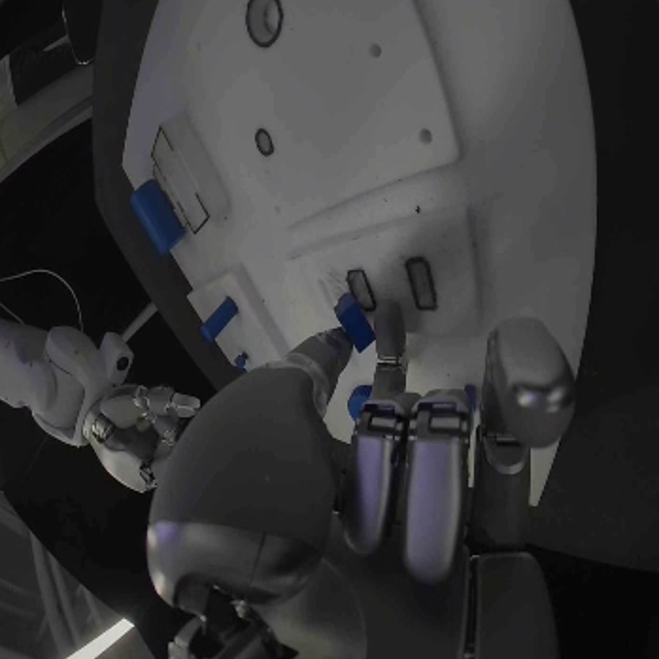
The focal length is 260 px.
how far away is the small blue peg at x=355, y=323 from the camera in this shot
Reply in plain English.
The camera sees the small blue peg at x=355, y=323 at a depth of 14 cm.

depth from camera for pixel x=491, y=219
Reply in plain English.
Pixel x=491, y=219 lies at roughly 9 cm from the camera.

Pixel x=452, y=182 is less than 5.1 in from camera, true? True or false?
true

